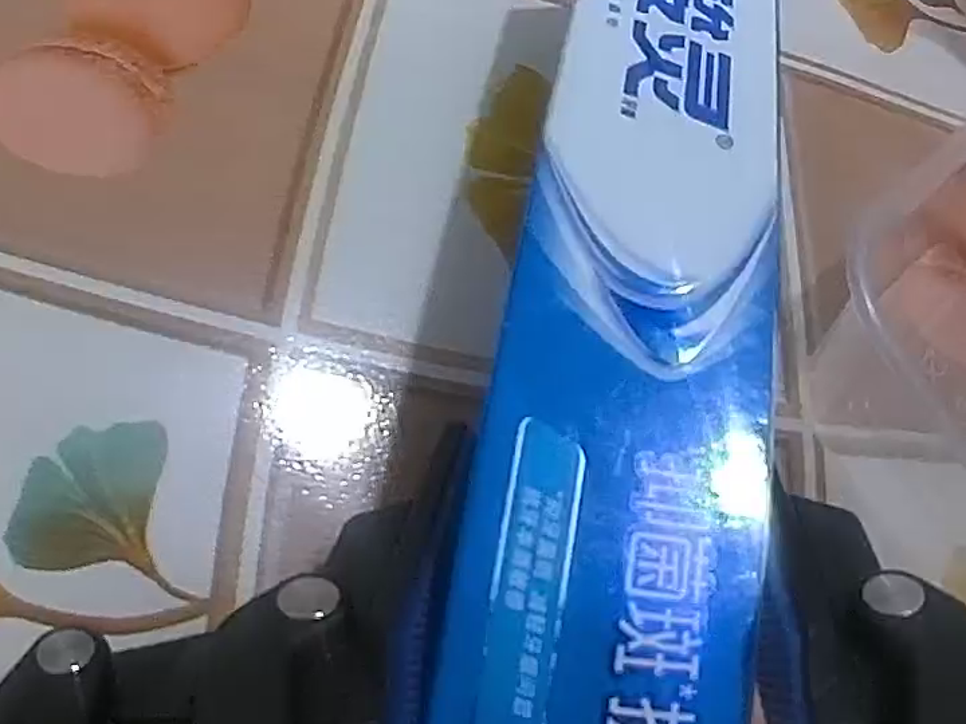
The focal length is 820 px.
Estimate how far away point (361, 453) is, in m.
0.120
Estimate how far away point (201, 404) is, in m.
0.112
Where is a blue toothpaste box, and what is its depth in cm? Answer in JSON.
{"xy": [640, 354], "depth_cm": 9.5}
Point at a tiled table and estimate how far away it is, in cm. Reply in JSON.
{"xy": [172, 137], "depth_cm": 13.0}
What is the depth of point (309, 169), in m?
0.139
